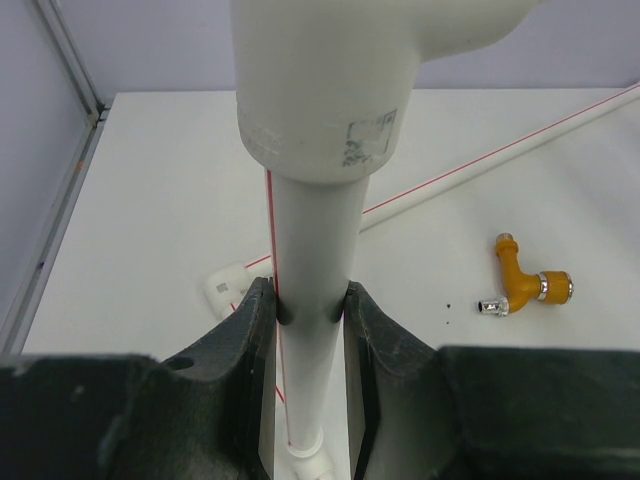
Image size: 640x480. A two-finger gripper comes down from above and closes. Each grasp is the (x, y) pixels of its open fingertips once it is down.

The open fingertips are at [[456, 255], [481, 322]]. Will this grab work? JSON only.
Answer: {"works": false, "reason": "slips"}

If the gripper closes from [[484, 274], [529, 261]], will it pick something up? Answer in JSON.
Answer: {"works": true}

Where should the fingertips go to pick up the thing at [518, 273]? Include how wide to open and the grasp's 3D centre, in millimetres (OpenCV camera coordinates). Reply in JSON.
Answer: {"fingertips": [[493, 283], [571, 304]], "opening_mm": 89, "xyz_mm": [246, 60, 454]}

